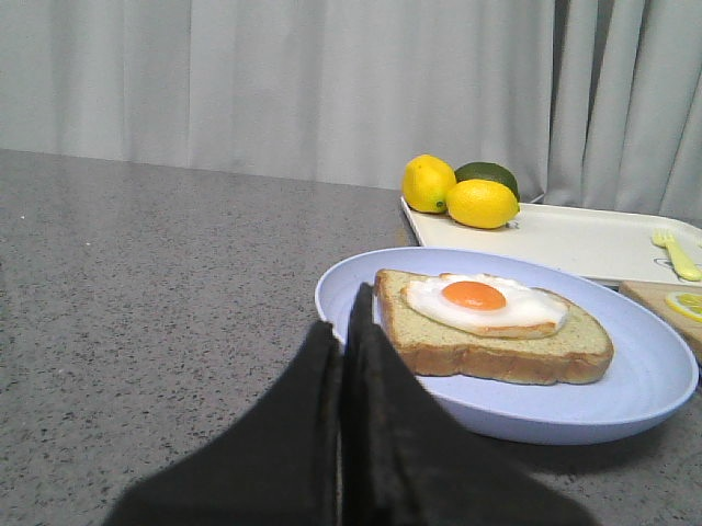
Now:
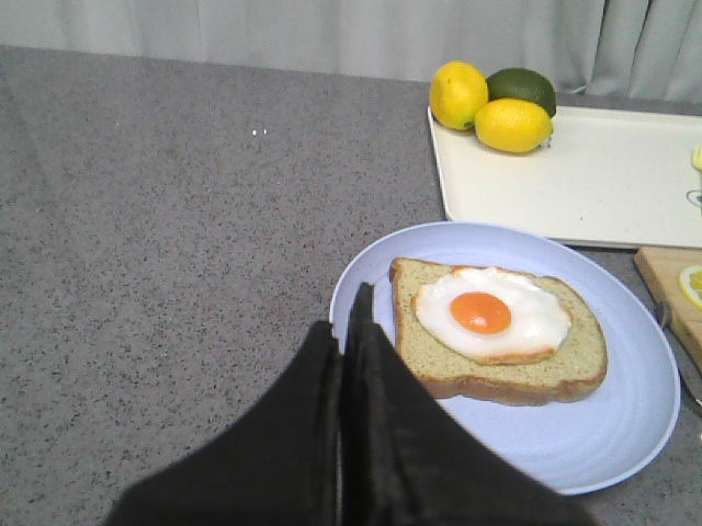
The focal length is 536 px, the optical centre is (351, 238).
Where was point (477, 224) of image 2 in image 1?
[460, 249]
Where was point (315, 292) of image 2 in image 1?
[296, 304]
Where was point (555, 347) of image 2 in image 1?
[556, 325]
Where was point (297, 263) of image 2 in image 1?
[277, 285]
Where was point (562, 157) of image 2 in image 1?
[531, 233]
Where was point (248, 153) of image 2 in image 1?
[228, 218]
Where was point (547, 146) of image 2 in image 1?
[515, 227]
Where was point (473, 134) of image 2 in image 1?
[445, 214]
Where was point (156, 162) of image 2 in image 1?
[134, 218]
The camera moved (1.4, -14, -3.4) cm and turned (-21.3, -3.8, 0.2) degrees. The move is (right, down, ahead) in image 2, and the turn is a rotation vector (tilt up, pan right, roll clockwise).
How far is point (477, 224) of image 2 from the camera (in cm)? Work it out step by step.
In image 1: (460, 249)
Lens distortion: small
With the camera's turn undone = (460, 249) rotated by (21.3, 3.8, -0.2) degrees = (506, 39)
Parallax in y = 39 - 224 = -185 px
Pixels from centre = 39 - 238 = -199 px
Depth = (focal length · move down - pixels from centre · move ahead) / parallax = (536 · (-14) - (-199) · (-3.4)) / (-185) = (-7504 - 676.6) / (-185) = -8180.6 / (-185) = 44.2 cm
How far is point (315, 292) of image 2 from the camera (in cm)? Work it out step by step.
In image 1: (296, 304)
Lens distortion: small
With the camera's turn undone = (296, 304) rotated by (21.3, 3.8, -0.2) degrees = (331, 102)
Parallax in y = 102 - 292 = -190 px
Pixels from centre = 102 - 238 = -136 px
Depth = (focal length · move down - pixels from centre · move ahead) / parallax = (536 · (-14) - (-136) · (-3.4)) / (-190) = (-7504 - 462.4) / (-190) = -7966.4 / (-190) = 41.9 cm
